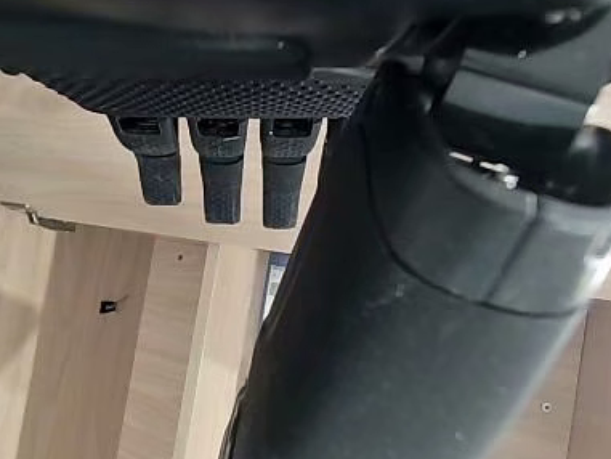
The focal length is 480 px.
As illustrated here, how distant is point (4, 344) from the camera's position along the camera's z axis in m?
0.68

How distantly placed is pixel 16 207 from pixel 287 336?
0.67 metres

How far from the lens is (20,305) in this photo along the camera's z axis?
2.278 feet

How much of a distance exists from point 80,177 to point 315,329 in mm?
393

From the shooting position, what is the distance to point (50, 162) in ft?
1.28

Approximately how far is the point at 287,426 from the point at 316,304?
0.062 ft

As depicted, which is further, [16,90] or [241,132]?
[16,90]

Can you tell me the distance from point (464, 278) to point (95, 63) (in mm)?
51

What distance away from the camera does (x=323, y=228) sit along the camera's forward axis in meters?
0.06

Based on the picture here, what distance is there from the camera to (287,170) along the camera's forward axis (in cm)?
16.6

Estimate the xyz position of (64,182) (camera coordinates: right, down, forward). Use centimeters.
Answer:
(-21.9, -4.3, 42.5)

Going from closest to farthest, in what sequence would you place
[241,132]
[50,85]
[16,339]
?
[50,85] → [241,132] → [16,339]

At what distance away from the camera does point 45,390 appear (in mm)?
756

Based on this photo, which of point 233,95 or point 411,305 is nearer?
point 411,305

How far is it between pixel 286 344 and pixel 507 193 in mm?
36

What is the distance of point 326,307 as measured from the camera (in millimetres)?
64

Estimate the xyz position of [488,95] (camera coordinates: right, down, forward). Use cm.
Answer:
(2.0, -1.5, 5.5)

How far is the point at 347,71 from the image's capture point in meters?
0.09

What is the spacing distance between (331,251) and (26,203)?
592 millimetres

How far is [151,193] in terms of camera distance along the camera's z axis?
18.1 cm

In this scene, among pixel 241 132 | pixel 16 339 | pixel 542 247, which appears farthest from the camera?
pixel 16 339

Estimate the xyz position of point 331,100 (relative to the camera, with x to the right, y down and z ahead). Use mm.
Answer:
(5, -26, 98)

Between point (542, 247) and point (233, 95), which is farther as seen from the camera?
point (233, 95)
